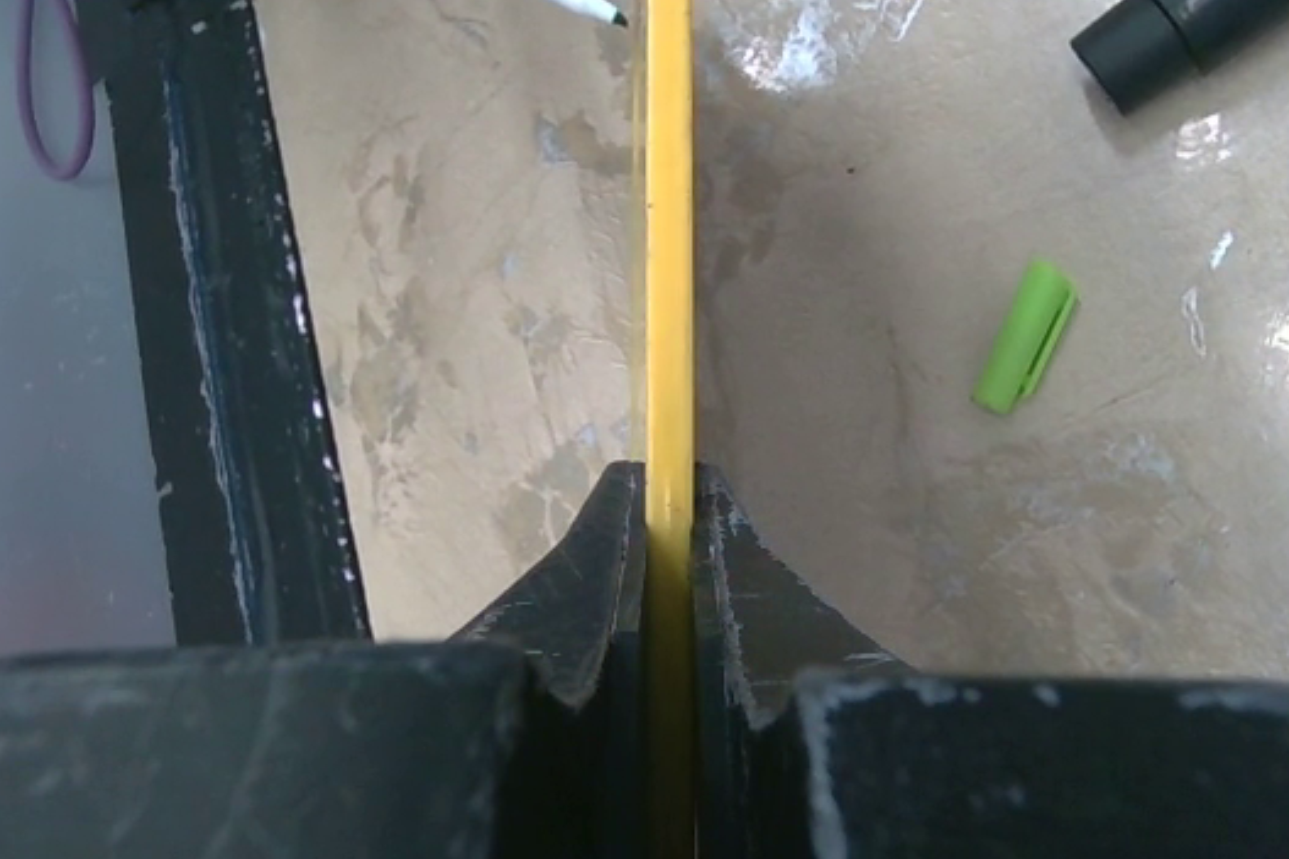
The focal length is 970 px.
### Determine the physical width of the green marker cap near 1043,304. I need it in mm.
15

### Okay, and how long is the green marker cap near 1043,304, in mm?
41

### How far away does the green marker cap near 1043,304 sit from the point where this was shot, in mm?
255

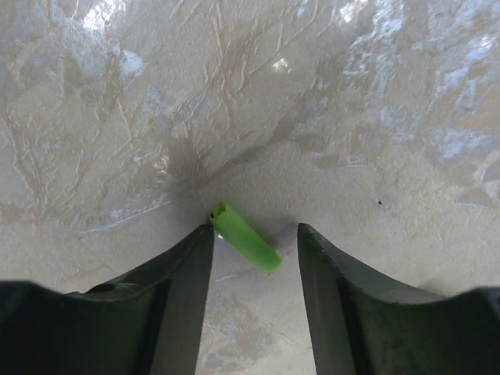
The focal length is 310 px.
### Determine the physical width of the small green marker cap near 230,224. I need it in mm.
12

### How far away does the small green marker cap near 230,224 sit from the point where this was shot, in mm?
142

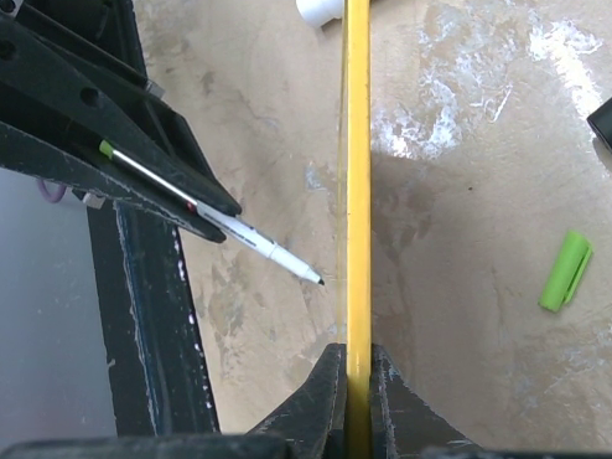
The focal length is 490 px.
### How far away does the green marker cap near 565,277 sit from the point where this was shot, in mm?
250

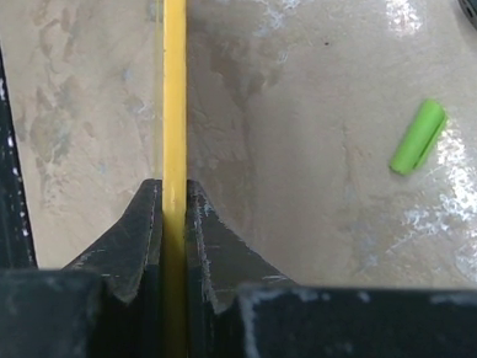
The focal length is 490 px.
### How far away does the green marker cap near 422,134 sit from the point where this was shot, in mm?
254

